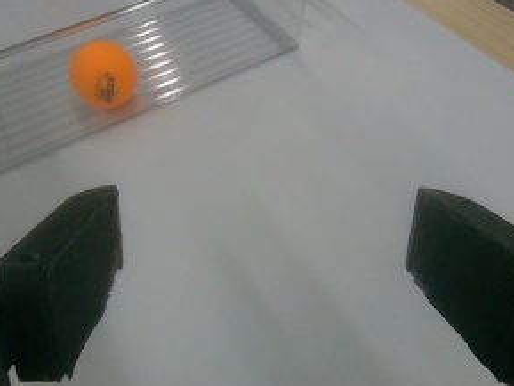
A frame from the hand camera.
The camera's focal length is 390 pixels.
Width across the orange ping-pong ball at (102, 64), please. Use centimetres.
roughly 3.9 centimetres
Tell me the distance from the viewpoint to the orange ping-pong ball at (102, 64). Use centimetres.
roughly 22.7 centimetres
